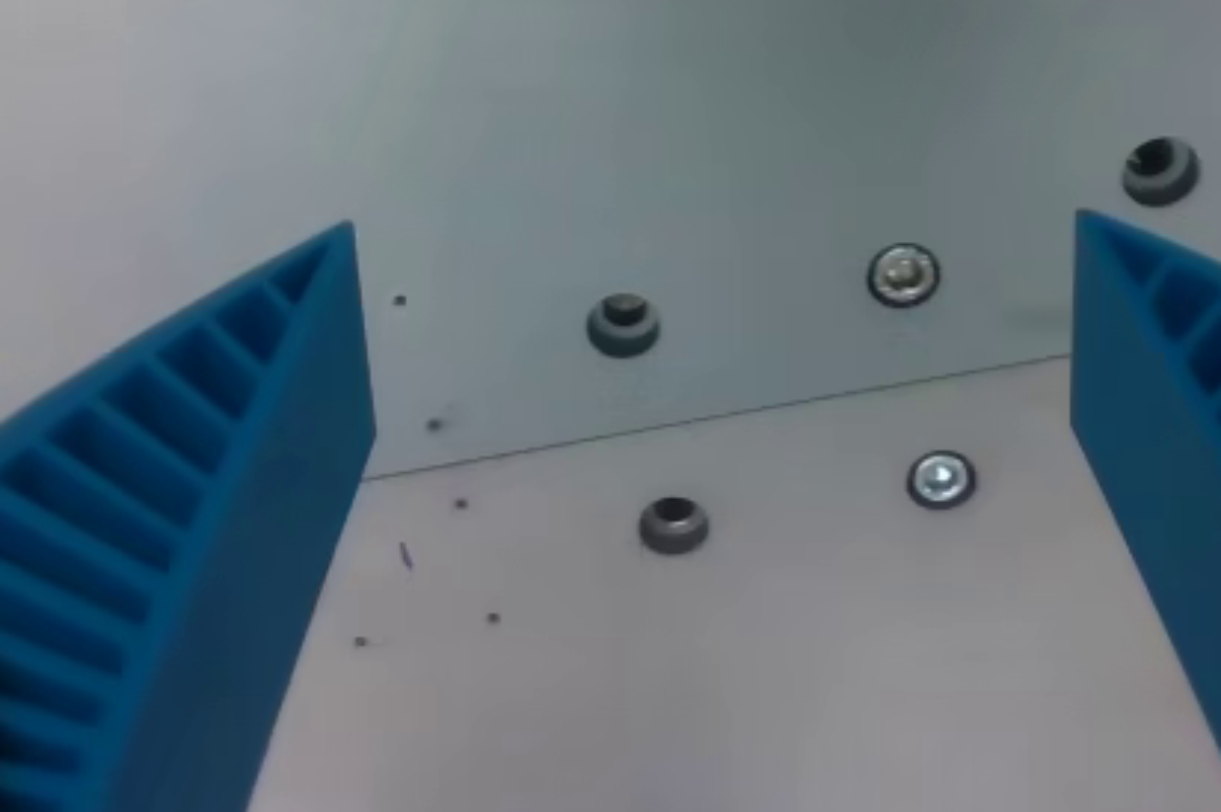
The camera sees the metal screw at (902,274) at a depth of 17.3 inches.
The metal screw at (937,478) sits 18.2 inches from the camera.
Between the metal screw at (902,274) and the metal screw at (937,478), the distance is 2.3 inches.
